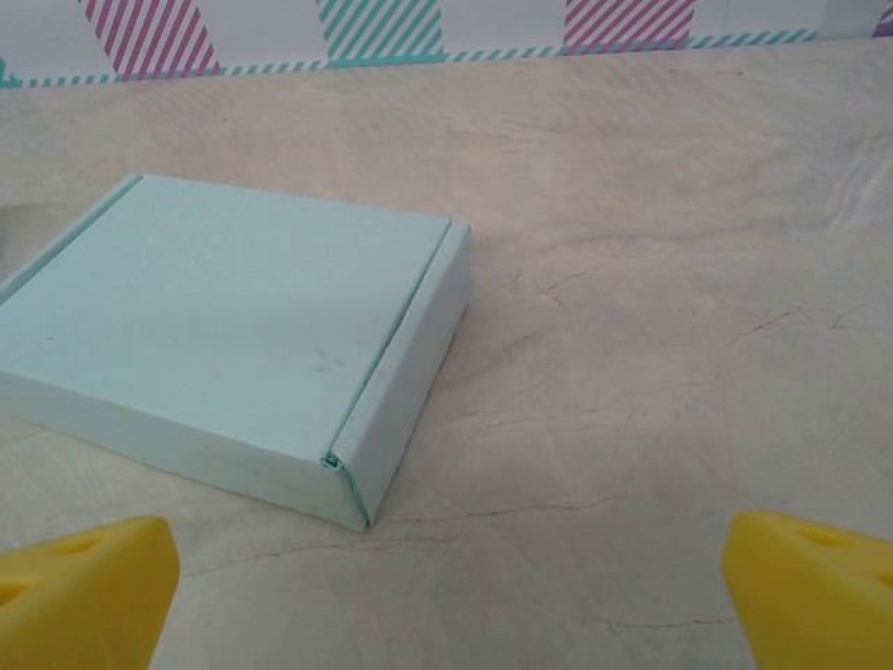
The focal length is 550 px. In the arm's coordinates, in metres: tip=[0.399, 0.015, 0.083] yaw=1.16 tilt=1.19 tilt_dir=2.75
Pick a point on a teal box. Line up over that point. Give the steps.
Teal box: pixel (243, 341)
Where the gripper would land: (466, 646)
Offset right in the picture ≈ -0.063 m
Offset up in the picture ≈ 0.075 m
Picture right, in the arm's axes = (cos(yaw), sin(yaw)) = (cos(1.16), sin(1.16)) = (0.399, 0.917)
Picture up, in the arm's axes = (-sin(yaw), cos(yaw)) = (-0.917, 0.399)
Move = offset right × picture right + offset up × picture up = -0.063 × (0.399, 0.917) + 0.075 × (-0.917, 0.399) = (-0.094, -0.028) m
Target = tip + move = (0.399, 0.015) + (-0.094, -0.028) = (0.305, -0.013) m
Length of the move = √((-0.094)² + (-0.028)²) = 0.098 m
Lined up before the move (within 0.02 m)? 0.098 ≥ 0.02, so no
